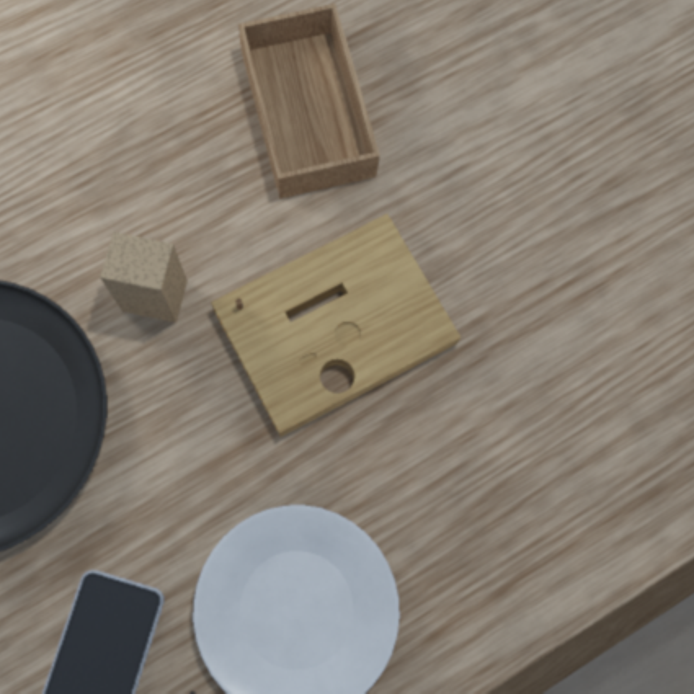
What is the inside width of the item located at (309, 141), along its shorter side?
~88 mm

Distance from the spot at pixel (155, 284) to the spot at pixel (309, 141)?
~242 mm

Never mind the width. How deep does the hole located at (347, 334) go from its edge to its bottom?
~5 mm

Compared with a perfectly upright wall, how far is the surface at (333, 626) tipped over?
~90 deg

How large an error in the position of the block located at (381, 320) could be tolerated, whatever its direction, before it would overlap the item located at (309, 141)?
~48 mm

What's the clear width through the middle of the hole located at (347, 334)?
~24 mm

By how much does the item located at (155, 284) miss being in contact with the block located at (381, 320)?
~30 mm

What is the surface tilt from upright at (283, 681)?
~64 deg

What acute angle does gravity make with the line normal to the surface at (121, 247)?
~0 deg

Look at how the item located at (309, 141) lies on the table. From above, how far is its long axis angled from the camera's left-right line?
~75 deg

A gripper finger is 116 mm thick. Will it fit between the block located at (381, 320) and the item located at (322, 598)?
No

